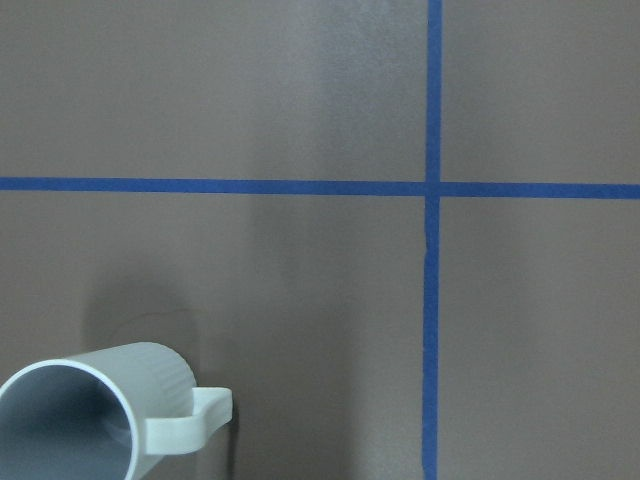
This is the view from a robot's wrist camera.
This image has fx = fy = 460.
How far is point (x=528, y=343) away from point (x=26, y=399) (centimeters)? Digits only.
30.7

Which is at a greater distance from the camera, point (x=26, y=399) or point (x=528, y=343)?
point (x=528, y=343)

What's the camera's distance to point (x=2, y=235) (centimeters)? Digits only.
34.6

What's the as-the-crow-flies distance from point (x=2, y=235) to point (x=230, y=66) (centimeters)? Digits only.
21.3

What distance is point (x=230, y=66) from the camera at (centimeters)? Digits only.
34.0

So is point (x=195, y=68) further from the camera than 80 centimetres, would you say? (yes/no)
No

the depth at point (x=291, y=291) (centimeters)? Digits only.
32.3

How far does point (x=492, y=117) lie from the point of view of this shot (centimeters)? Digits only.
32.0

